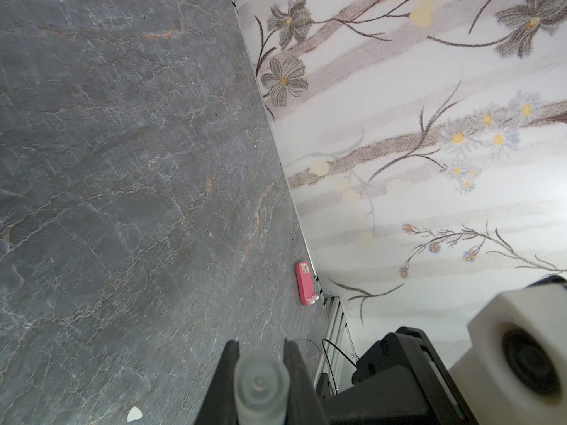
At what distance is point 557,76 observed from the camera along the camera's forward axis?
1.468 feet

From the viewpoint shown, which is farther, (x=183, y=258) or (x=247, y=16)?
(x=247, y=16)

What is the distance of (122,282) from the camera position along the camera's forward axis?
0.637 ft

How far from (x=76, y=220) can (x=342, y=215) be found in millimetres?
536

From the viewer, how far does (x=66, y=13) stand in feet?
0.632

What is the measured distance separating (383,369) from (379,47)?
0.536 meters

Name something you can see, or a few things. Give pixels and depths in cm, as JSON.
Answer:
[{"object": "translucent pen cap", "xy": [260, 380], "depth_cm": 7.3}]

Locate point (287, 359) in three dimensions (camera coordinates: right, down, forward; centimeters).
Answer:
(0.1, 4.3, 8.3)

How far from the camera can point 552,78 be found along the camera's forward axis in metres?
0.450

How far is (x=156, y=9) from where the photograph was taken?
0.289 m

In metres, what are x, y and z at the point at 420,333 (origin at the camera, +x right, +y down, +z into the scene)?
(0.080, 0.066, 0.161)

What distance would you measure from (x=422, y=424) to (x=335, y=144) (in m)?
0.520

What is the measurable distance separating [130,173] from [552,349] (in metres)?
0.261

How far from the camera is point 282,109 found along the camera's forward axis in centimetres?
60.2

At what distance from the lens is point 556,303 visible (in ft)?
0.284

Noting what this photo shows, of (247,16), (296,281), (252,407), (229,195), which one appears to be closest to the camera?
(252,407)

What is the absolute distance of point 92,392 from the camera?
0.536 feet
